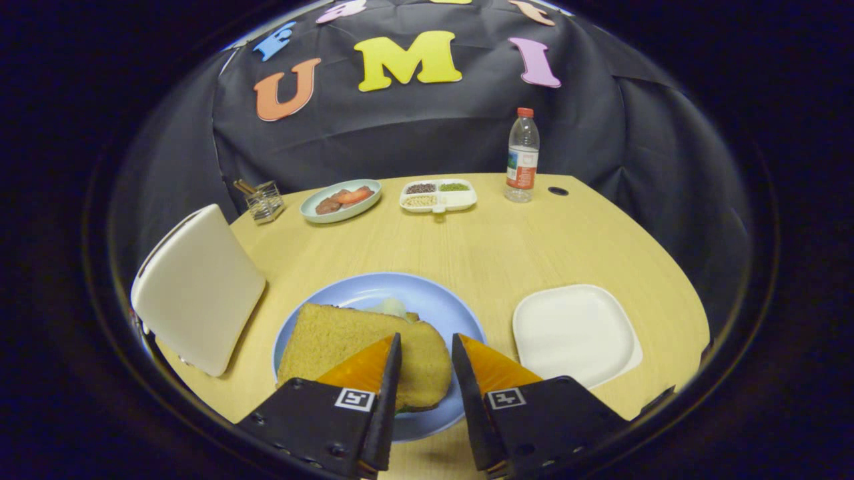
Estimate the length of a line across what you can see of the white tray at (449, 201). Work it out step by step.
Physical size ≈ 16.5 cm
Edge pixels: (399, 199), (476, 193)
Apparent size = √((476 - 399)² + (199 - 193)²) = 77 px
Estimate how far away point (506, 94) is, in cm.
52.6
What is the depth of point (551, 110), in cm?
54.4
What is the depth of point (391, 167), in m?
0.70
